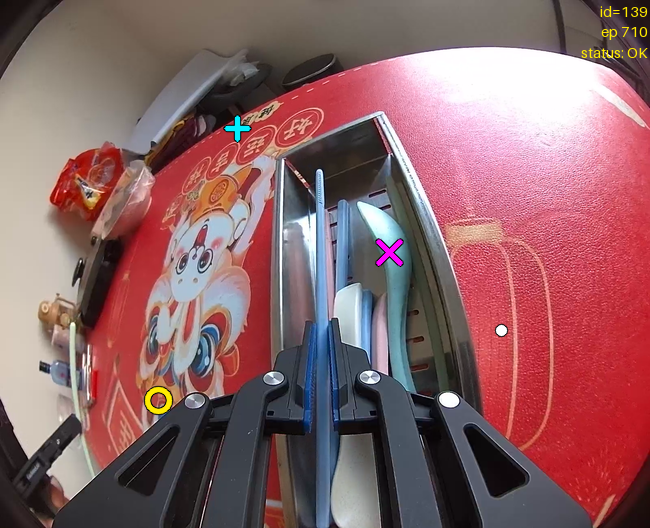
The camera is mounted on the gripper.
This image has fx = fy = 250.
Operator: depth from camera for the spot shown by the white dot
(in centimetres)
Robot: About 10.7 centimeters from the camera.
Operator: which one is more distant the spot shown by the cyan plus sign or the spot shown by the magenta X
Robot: The spot shown by the cyan plus sign.
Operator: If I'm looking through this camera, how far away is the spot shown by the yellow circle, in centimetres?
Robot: The spot shown by the yellow circle sits about 21.4 centimeters away.
